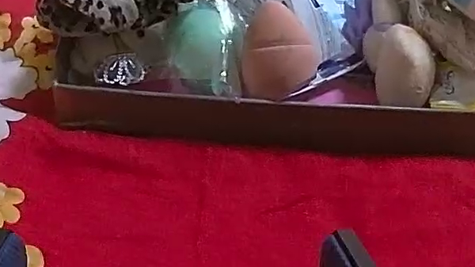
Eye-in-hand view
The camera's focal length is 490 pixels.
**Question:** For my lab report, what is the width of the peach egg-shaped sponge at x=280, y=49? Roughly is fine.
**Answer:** Approx. 4cm

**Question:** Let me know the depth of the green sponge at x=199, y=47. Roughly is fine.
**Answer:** Approx. 24cm

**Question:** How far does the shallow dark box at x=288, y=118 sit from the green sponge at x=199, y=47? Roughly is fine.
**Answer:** Approx. 6cm

